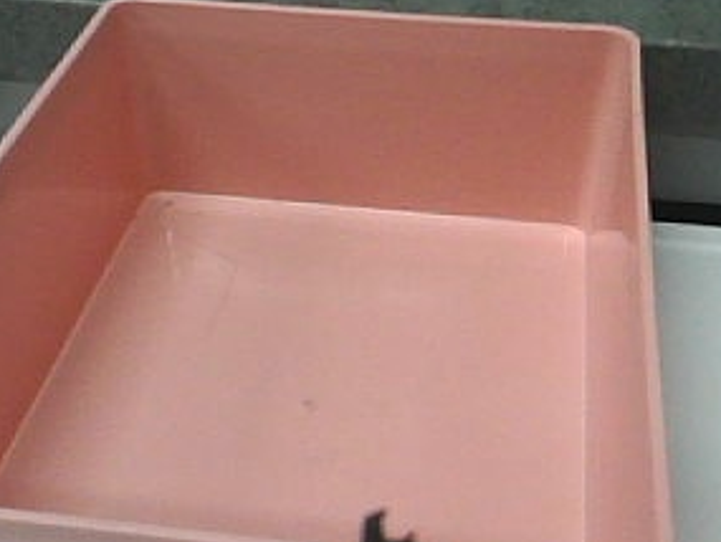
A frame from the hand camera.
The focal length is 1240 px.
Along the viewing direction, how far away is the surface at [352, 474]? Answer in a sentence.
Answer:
Seen from the camera, the surface at [352, 474] lies at a depth of 46.6 cm.
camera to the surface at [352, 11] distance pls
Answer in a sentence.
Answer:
The z-distance from the camera to the surface at [352, 11] is 55.7 cm.
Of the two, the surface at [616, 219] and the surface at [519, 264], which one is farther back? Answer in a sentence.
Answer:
From the camera's viewpoint, the farther of the surface at [616, 219] and the surface at [519, 264] is the surface at [519, 264].
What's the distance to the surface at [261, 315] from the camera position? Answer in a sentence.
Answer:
From the lens, the surface at [261, 315] is about 54.1 cm away.
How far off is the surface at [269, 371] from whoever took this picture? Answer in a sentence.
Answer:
Relative to the camera, the surface at [269, 371] sits at a depth of 51.2 cm.
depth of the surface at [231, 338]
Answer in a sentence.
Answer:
The picture puts the surface at [231, 338] at a depth of 52.8 cm.
